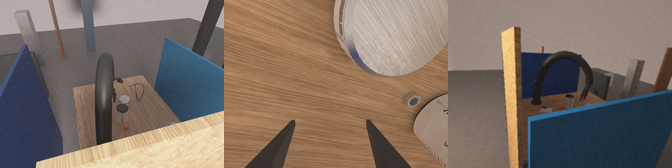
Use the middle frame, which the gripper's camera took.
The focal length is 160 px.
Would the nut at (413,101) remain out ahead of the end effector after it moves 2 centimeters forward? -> Yes
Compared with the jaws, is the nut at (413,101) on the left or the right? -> Right
